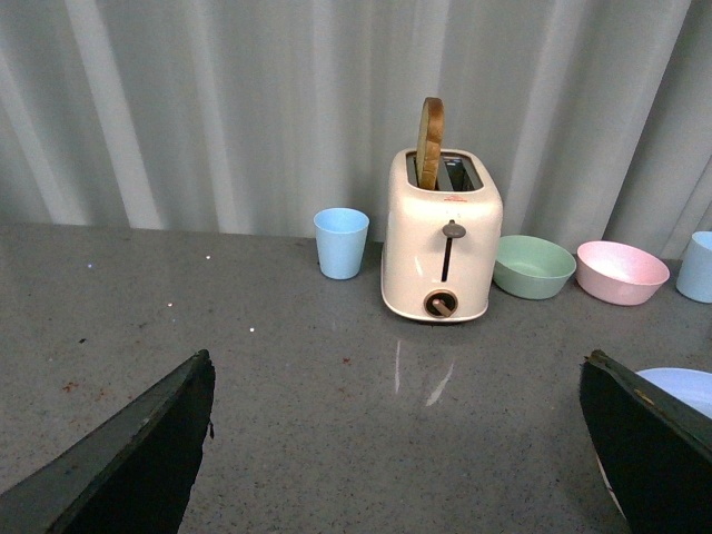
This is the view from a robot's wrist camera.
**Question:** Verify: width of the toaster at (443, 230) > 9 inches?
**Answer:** No.

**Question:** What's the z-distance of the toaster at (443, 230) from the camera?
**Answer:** 467 millimeters.

